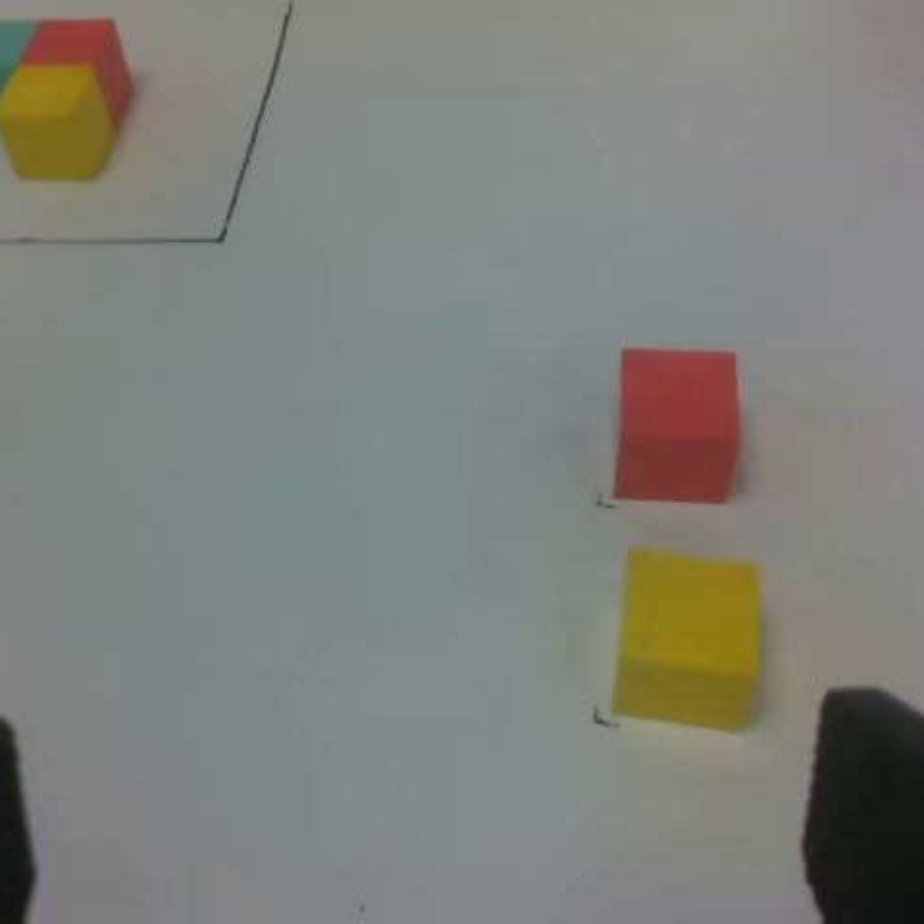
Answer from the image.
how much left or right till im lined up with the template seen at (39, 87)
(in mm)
Left by 140 millimeters.
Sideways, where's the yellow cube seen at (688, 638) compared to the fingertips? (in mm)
Right by 87 millimeters.
